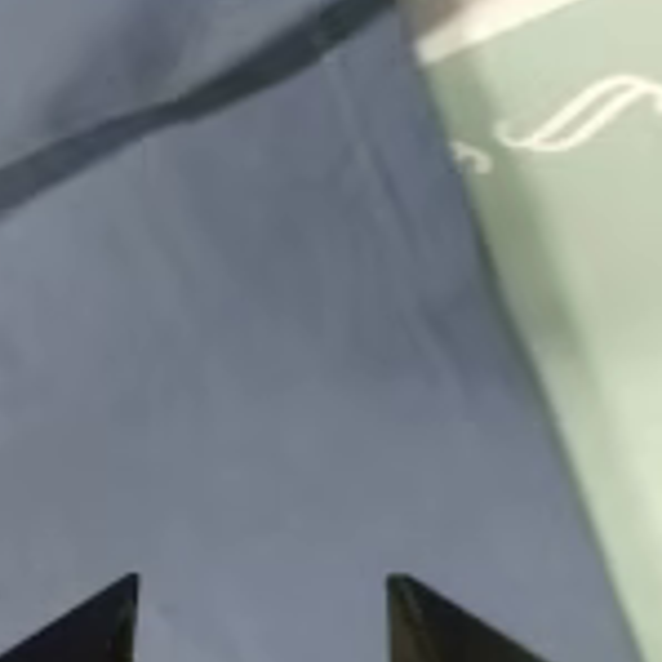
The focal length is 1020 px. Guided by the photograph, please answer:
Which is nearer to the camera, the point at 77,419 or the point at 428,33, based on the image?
the point at 428,33

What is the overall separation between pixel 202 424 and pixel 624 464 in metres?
0.11

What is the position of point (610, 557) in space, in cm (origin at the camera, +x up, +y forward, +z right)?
(-4.6, 20.9, 5.7)

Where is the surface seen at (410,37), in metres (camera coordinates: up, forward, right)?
(0.057, 0.206, 0.015)

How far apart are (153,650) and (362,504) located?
4.26 inches

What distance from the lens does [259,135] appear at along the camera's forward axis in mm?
232

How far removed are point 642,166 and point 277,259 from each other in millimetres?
86

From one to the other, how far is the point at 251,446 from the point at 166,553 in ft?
0.18

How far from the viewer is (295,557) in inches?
10.30

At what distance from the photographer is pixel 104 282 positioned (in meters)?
0.28

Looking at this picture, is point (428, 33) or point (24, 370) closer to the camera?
point (428, 33)

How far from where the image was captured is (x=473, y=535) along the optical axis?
0.745 ft

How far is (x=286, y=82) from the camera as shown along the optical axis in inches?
8.83

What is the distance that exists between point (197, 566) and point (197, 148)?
0.390 feet

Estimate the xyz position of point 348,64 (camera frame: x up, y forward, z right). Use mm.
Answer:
(55, 215, 3)

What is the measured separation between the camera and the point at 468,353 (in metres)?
0.22

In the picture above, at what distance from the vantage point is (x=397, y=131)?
212mm

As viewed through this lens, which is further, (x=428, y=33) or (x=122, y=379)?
(x=122, y=379)

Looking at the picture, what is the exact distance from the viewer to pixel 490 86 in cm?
19.8

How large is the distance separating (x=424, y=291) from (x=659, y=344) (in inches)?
1.92

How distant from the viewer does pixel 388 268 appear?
8.75 inches
